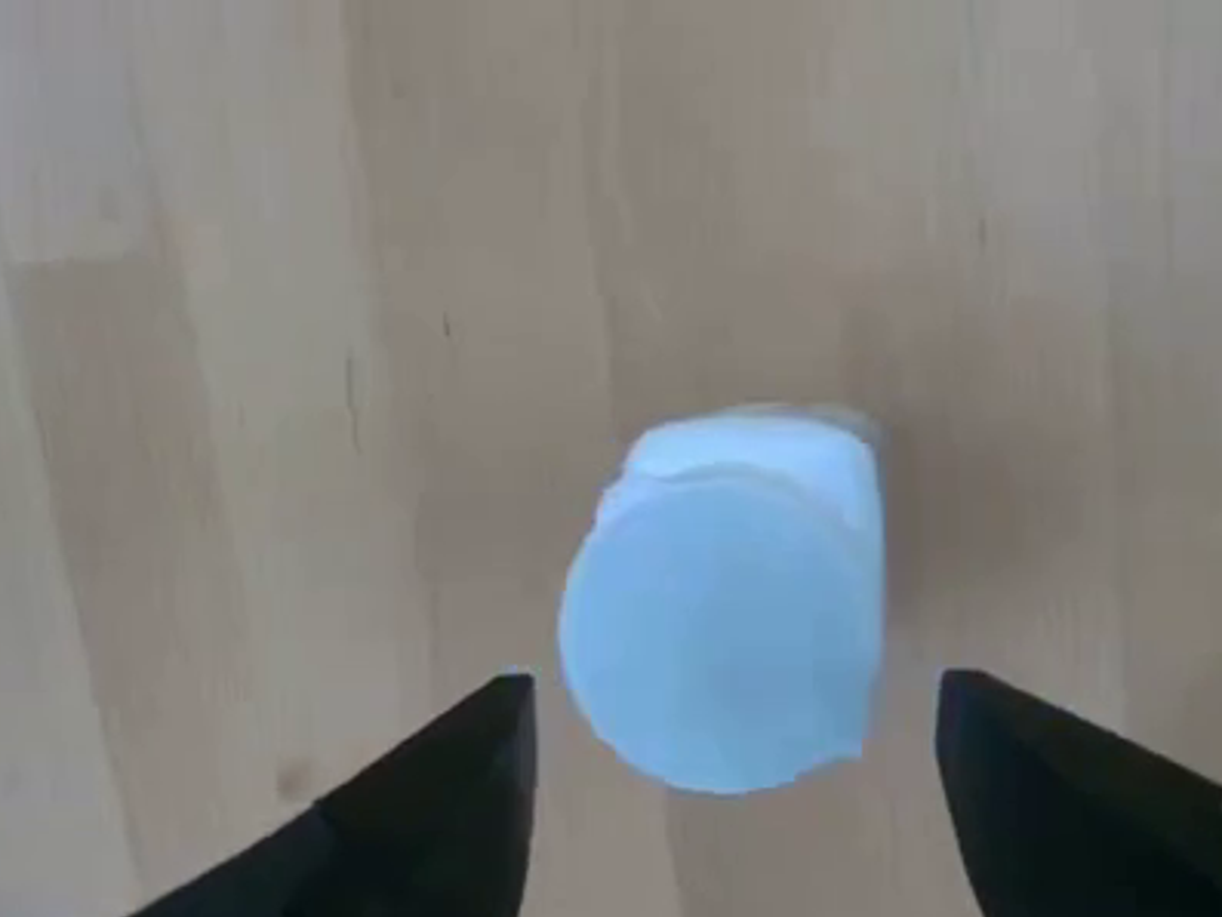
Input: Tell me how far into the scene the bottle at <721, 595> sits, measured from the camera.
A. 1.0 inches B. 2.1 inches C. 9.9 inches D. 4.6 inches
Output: D. 4.6 inches
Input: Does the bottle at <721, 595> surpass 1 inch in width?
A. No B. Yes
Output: B. Yes
